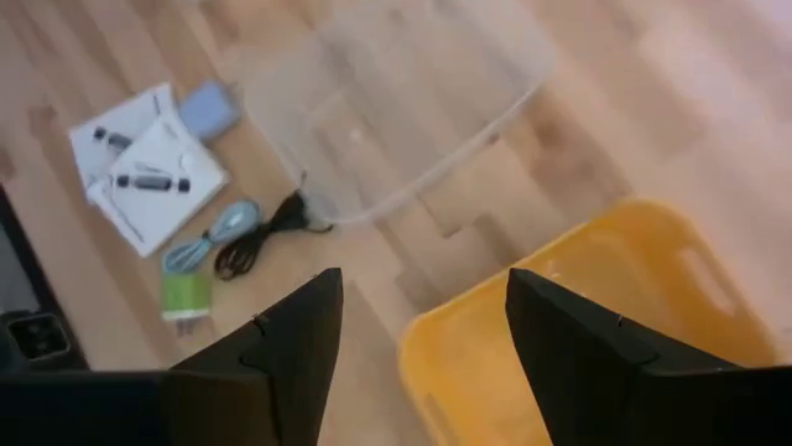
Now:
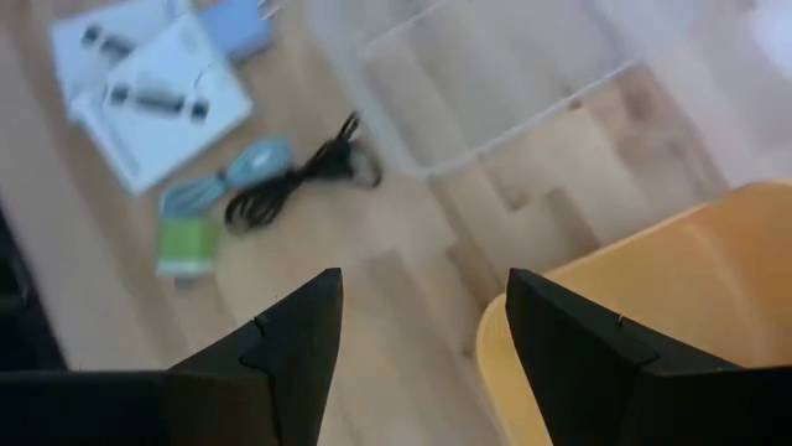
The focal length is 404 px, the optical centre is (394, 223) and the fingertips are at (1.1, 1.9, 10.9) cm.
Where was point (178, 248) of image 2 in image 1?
[179, 296]
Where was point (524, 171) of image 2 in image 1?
[453, 201]
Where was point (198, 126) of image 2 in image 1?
[184, 199]
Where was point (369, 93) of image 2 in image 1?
[318, 152]
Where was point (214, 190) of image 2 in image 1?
[203, 247]
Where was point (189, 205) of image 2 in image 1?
[185, 261]
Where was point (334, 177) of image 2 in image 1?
[294, 227]
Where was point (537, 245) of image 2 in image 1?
[470, 264]
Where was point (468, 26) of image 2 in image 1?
[396, 83]
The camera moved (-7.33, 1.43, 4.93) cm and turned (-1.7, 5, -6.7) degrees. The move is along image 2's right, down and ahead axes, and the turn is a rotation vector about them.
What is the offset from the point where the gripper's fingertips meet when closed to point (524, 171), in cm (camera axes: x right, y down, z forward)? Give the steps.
In image 1: (453, 201)
Lens distortion: small
Corrected for the turn = (453, 201) rotated by (1.7, -5, 6.7) degrees = (420, 194)
Shift in x = 420 - 524 = -104 px
Pixels from centre = 420 - 394 = 26 px
Depth = (focal length * move right - pixels from centre * move ahead) / shift = (404 * (-7.33) - 26 * 4.93) / (-104) = (-2961.32 - 128.18) / (-104) = -3089.5 / (-104) = 29.7 cm
Right of the camera = (x - centre x) * depth / focal length = (524 - 394) * 29.7 / 404 = 9.6 cm
Down from the camera = (y - centre y) * depth / focal length = (171 - 223) * 29.7 / 404 = -3.8 cm
From the fingertips = (right, down, depth) - fingertips = (9.6, -3.8, 29.7) - (1.1, 1.9, 10.9) = (8.5, -5.7, 18.8) cm
Is that point where the fingertips would close? no
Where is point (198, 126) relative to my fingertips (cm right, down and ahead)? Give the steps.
In image 1: (184, 199)
Lens distortion: small
Corrected for the turn = (184, 199) rotated by (1.7, -5, 6.7) degrees = (142, 158)
Shift in x = 142 - 198 = -56 px
Pixels from centre = 142 - 394 = -252 px
Depth = (focal length * move right - pixels from centre * move ahead) / shift = (404 * (-7.33) - (-252) * 4.93) / (-56) = (-2961.32 - (-1242.36)) / (-56) = -1718.96 / (-56) = 30.7 cm
Right of the camera = (x - centre x) * depth / focal length = (198 - 394) * 30.7 / 404 = -14.9 cm
Down from the camera = (y - centre y) * depth / focal length = (126 - 223) * 30.7 / 404 = -7.4 cm
From the fingertips = (right, down, depth) - fingertips = (-14.9, -7.4, 30.7) - (1.1, 1.9, 10.9) = (-16.0, -9.3, 19.8) cm
Is that point where the fingertips would close? no
